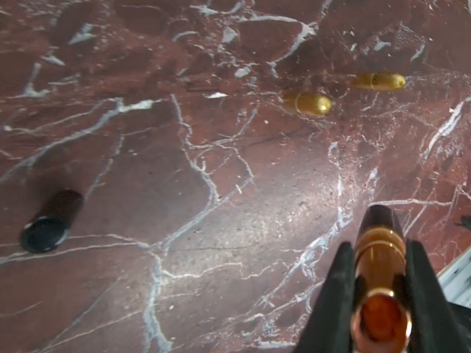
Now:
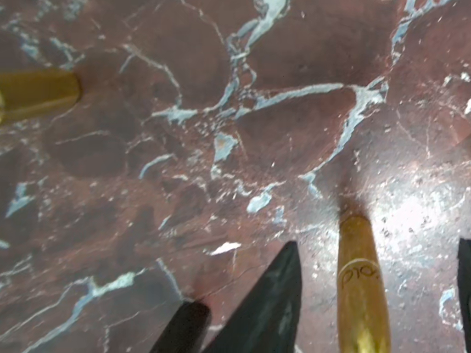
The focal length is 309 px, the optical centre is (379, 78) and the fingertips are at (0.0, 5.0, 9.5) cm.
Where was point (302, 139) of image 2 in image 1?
[272, 42]
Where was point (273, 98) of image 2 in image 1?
[261, 17]
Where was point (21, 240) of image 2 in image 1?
[75, 62]
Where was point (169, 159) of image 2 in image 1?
[194, 34]
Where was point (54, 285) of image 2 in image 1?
[91, 98]
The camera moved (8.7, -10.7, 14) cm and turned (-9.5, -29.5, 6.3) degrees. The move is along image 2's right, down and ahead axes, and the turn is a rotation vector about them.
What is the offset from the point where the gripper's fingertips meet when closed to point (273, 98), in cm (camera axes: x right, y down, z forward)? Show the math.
In image 1: (261, 17)
Lens distortion: small
Without the rotation = (261, 17) rotated by (9.5, 29.5, -6.3) degrees = (416, -29)
Parallax in x = 416 − 273 = 143 px
Pixels from centre = 416 − 379 = 37 px
Depth = (focal length × move right − pixels from centre × move ahead) / parallax = (309 × 8.7 − 37 × 14) / 143 = (2688.3 − 518) / 143 = 2170.3 / 143 = 15.2 cm
Right of the camera = (x − centre x) × depth / focal length = (273 − 379) × 15.2 / 309 = -5.2 cm
Down from the camera = (y − centre y) × depth / focal length = (98 − 78) × 15.2 / 309 = 1.0 cm
Offset = (right, down, depth) − fingertips = (-5.2, 1.0, 15.2) − (0.0, 5.0, 9.5) = (-5.2, -4.0, 5.7) cm
Would closing now pinch that exact spot? no
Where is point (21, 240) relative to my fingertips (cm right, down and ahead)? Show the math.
In image 1: (75, 62)
Lens distortion: small
Without the rotation = (75, 62) rotated by (9.5, 29.5, -6.3) degrees = (292, 38)
Parallax in x = 292 − 21 = 271 px
Pixels from centre = 292 − 379 = -87 px
Depth = (focal length × move right − pixels from centre × move ahead) / parallax = (309 × 8.7 − (-87) × 14) / 271 = (2688.3 − (-1218)) / 271 = 3906.3 / 271 = 14.4 cm
Right of the camera ≈ -16.8 cm
Down from the camera ≈ 7.1 cm
Offset = (right, down, depth) − fingertips = (-16.8, 7.1, 14.4) − (0.0, 5.0, 9.5) = (-16.8, 2.1, 4.9) cm
Would closing now pinch that exact spot? no
